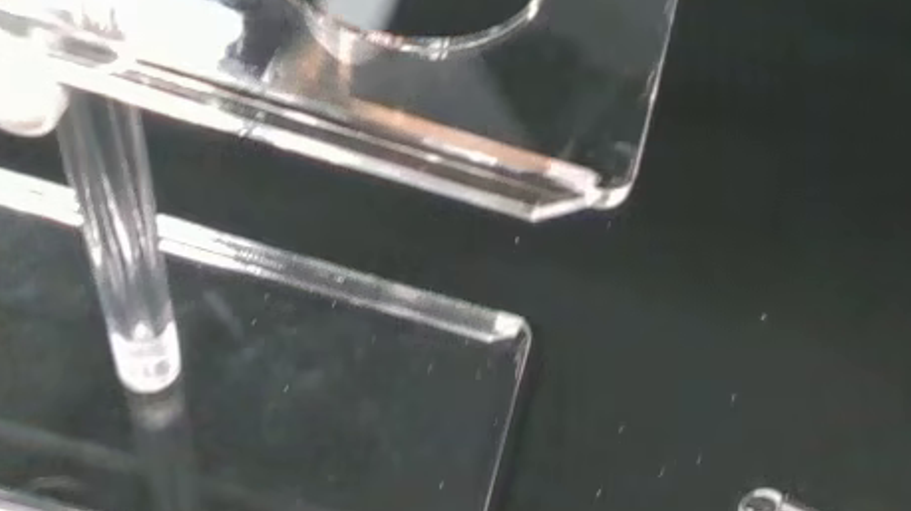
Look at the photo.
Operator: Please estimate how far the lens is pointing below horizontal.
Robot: 57 deg
